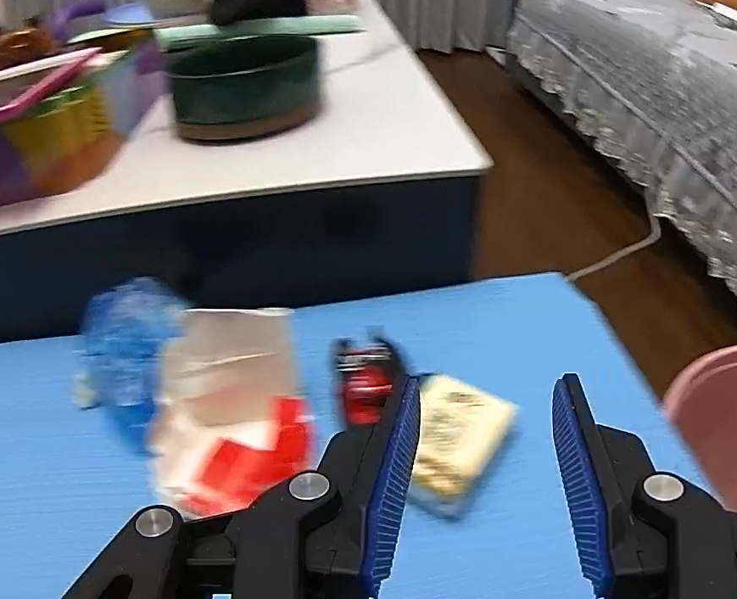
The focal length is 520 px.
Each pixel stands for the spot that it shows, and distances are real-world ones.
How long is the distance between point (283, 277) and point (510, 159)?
103.9 cm

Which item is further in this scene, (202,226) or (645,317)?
(645,317)

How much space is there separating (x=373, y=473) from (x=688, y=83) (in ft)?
3.067

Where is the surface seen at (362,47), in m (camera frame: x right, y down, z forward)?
(-0.019, -0.317, 0.613)

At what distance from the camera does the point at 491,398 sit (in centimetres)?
29.0

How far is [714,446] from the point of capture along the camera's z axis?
412 millimetres

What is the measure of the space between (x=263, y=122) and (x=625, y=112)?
87.5cm

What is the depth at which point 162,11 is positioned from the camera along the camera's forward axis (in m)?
0.701

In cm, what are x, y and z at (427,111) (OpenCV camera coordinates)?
(4.7, -16.2, 42.9)

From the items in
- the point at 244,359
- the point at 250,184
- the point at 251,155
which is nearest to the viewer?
the point at 244,359

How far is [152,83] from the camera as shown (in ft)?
1.561

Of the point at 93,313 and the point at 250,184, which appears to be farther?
the point at 250,184

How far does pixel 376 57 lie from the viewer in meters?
0.579

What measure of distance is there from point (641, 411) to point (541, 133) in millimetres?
1258

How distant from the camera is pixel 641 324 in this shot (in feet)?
2.581

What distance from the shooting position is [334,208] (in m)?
0.352

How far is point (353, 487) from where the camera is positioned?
0.279ft

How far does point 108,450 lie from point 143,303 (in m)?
0.100

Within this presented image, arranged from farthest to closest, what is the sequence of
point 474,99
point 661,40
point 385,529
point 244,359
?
point 474,99, point 661,40, point 244,359, point 385,529

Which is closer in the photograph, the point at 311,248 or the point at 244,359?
the point at 244,359

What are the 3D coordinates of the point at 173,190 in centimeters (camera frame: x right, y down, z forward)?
(-13.9, -7.2, 34.3)

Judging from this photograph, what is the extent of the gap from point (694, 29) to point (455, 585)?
3.589ft

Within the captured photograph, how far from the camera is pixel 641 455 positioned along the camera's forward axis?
3.20 inches
